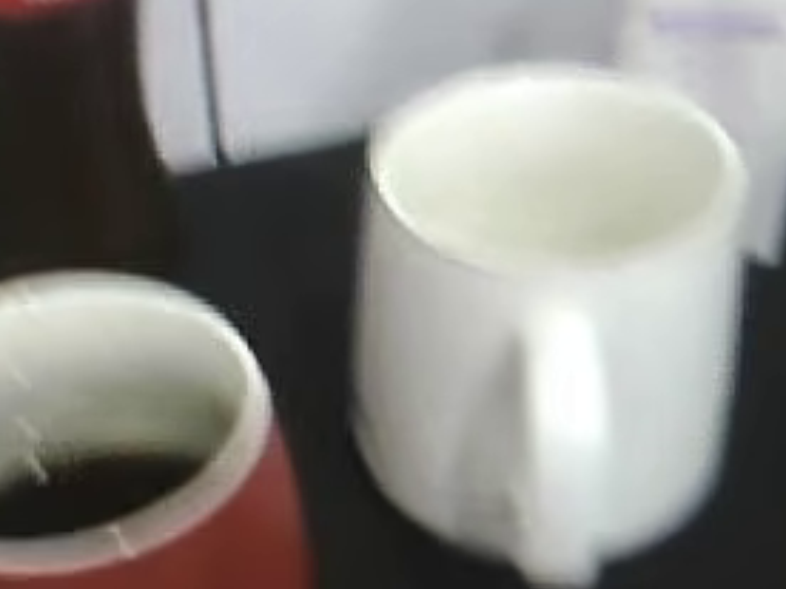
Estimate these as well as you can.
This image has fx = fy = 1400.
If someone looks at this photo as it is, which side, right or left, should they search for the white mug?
right
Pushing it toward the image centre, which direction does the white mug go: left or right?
left
